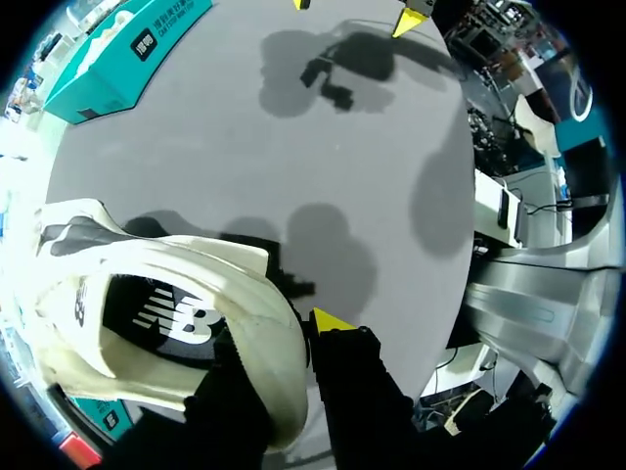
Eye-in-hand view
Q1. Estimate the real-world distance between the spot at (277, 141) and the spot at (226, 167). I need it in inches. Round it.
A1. Roughly 3 in.

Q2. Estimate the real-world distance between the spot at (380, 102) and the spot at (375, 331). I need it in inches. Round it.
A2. Roughly 13 in.

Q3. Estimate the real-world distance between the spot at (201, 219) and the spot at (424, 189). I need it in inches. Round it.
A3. Roughly 12 in.

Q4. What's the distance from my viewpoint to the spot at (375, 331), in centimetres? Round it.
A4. Roughly 25 cm.

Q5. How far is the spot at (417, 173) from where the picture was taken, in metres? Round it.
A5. Roughly 0.25 m.

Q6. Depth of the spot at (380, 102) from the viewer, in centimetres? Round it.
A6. Roughly 25 cm.

